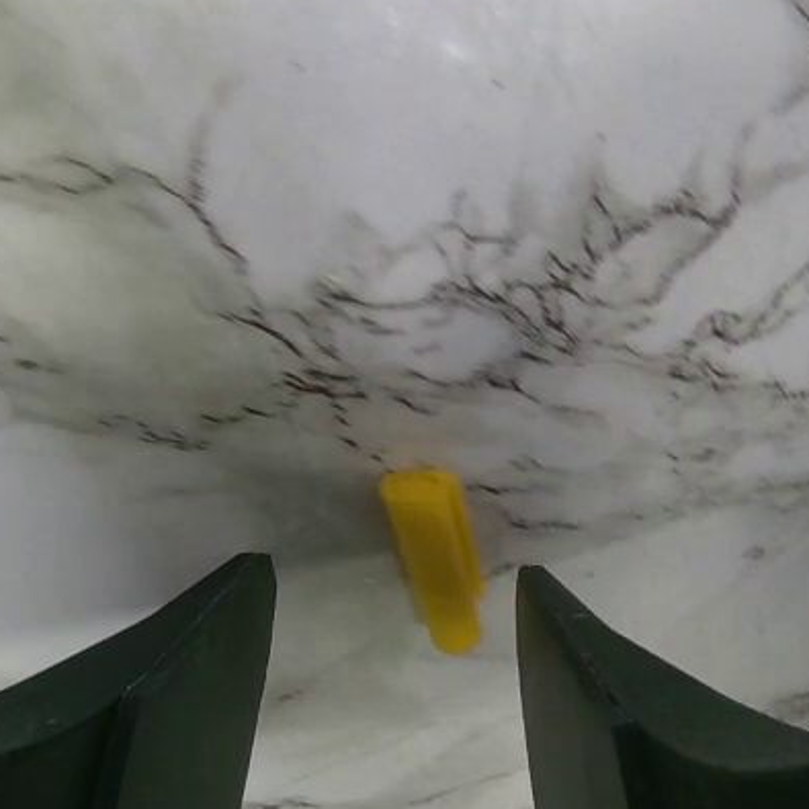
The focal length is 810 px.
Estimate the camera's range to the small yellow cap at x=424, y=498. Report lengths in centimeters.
14.9
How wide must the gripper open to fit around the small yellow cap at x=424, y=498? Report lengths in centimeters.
1.4
